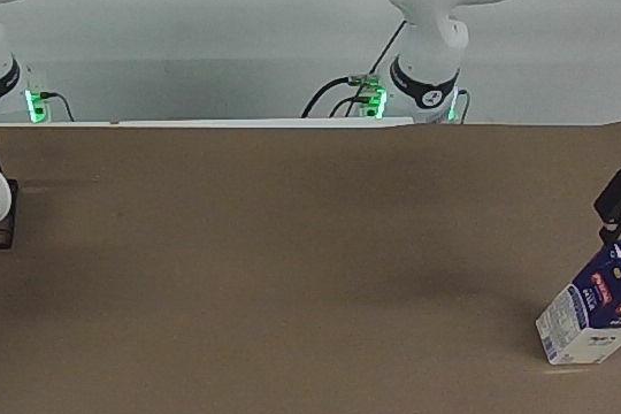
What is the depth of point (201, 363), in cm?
97.5
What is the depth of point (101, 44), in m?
1.842
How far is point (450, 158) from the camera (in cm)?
120.7
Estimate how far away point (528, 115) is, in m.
2.116
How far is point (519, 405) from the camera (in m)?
0.942
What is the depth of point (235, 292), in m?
1.045
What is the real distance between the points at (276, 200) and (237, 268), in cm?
15.0
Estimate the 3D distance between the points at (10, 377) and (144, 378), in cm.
18.1
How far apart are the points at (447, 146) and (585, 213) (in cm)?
24.4
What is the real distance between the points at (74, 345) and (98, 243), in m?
0.185
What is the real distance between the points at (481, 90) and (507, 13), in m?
0.256
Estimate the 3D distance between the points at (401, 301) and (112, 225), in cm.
45.9
